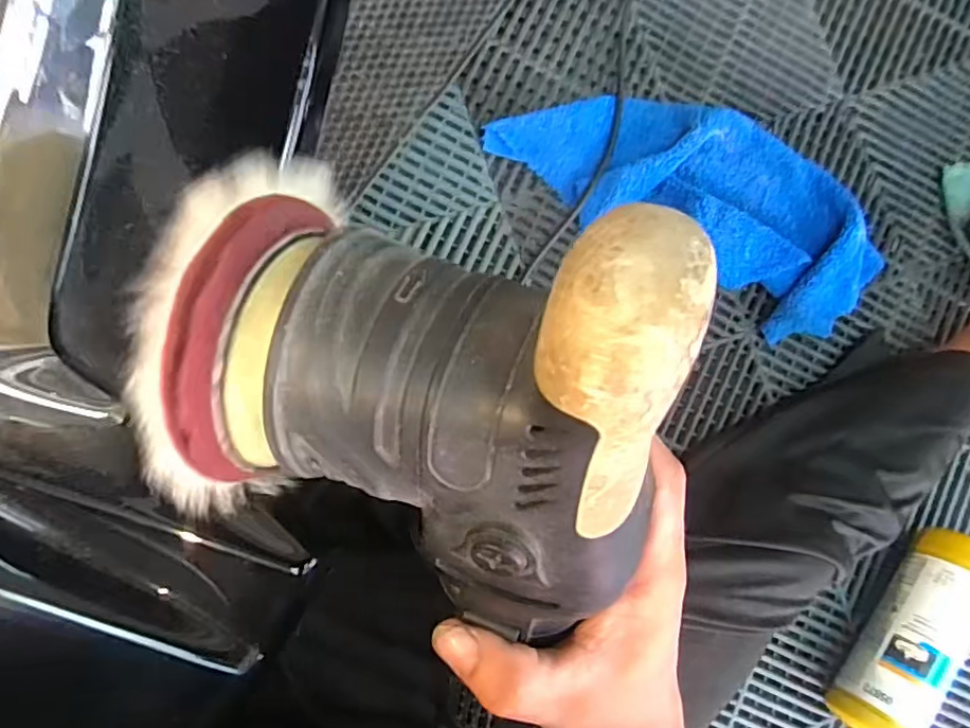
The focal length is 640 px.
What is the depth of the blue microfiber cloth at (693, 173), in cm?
62.7
